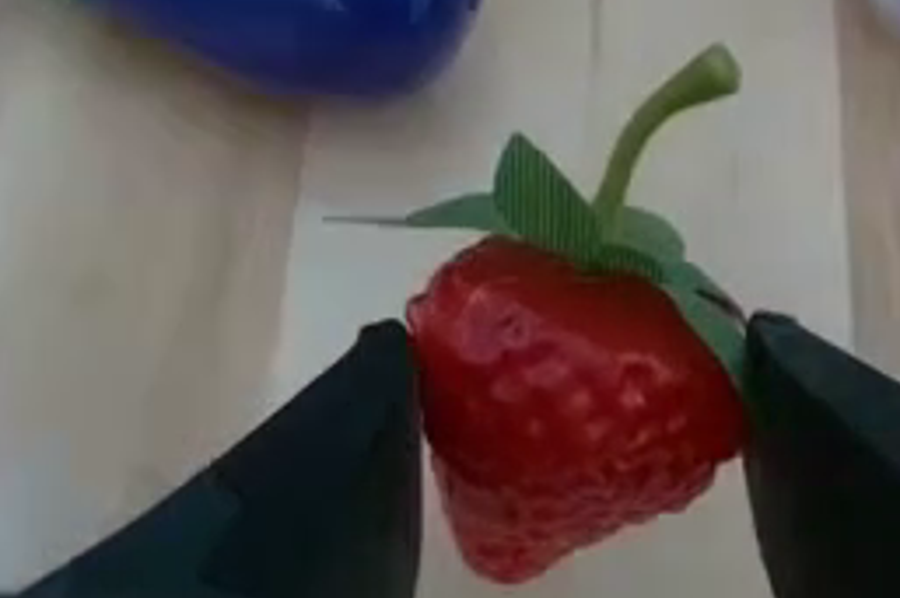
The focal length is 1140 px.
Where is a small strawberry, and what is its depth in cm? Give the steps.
Position in the image: (576, 326)
Edge pixels: (418, 347), (722, 297)
Size in pixels = √((722 − 418)² + (347 − 297)²) = 308 px
Physical size ≈ 2.8 cm
Distance from the camera = focal length × physical size ÷ size in pixels = 1140 × 2.8 ÷ 308 = 10.4 cm
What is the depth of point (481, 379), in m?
0.10
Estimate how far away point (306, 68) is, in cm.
15.4
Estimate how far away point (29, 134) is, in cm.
16.4
